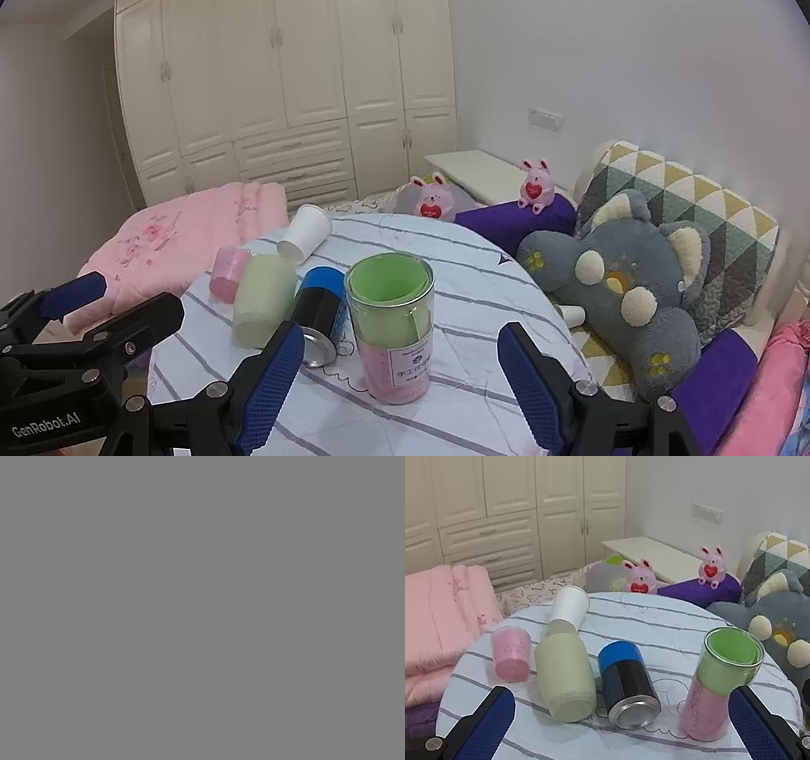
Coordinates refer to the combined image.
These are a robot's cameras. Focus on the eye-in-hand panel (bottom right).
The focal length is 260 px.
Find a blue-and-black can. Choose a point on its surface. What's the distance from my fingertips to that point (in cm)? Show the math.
Where the fingertips would meet: pixel (620, 681), depth ≈ 13.1 cm
Blue-and-black can: pixel (628, 686), depth ≈ 29.4 cm
Ahead = object depth - fingertip depth = 29.4 - 13.1 = 16.3 cm
Right of the fingertips ≈ 0.9 cm
Down from the fingertips ≈ 5.0 cm
Total distance = √(ahead² + right² + down²) = √(16.3² + 0.9² + 5.0²) = 17.1 cm
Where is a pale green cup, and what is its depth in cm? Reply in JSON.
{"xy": [564, 682], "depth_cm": 29.9}
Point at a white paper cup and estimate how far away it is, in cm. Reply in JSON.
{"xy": [569, 606], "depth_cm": 45.8}
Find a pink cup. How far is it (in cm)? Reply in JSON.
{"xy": [510, 655], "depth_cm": 35.0}
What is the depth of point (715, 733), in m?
0.276
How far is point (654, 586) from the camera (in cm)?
85.3
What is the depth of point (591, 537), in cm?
218.4
